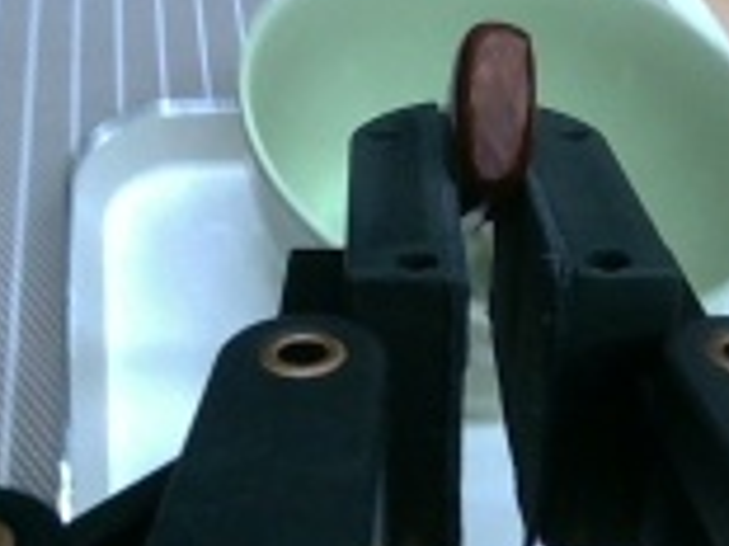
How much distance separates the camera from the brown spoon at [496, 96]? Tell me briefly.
Estimated at 3.7 inches.

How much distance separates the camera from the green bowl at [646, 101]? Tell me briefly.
About 10.1 inches from the camera.

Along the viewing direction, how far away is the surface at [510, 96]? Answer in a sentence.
That's 3.7 inches.

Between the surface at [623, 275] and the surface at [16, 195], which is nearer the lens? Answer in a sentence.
The surface at [623, 275] is in front.

